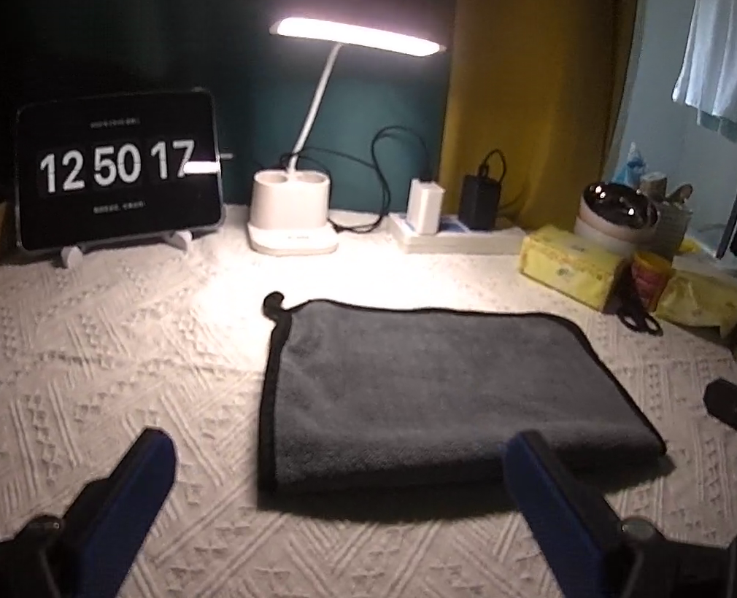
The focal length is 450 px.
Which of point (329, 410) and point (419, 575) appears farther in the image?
point (329, 410)

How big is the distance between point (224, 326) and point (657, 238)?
0.597 meters

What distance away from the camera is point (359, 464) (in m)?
0.238

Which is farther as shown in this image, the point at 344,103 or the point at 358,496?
the point at 344,103

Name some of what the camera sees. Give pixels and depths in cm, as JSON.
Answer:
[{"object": "white textured tablecloth", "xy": [121, 355], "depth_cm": 30.8}, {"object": "tablet clock", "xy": [117, 187], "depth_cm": 44.0}, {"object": "grey towel", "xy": [435, 391], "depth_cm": 31.9}, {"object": "lit desk lamp", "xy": [292, 216], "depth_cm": 52.2}]

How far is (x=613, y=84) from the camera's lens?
20.68 inches

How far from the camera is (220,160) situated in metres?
0.543

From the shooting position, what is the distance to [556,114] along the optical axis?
0.535m

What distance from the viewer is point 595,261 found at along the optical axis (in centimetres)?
48.0

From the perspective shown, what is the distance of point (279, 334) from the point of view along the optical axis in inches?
13.65

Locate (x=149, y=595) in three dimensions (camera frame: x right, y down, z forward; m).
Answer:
(-0.104, 0.145, 0.163)

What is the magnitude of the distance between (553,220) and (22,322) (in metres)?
0.686

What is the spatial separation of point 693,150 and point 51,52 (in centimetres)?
279.6

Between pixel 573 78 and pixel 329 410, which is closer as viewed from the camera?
pixel 329 410

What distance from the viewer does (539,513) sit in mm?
88

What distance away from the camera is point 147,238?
0.486 metres

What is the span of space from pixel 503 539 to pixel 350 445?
0.357 feet

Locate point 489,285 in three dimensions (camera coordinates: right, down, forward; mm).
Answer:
(141, -16, 505)
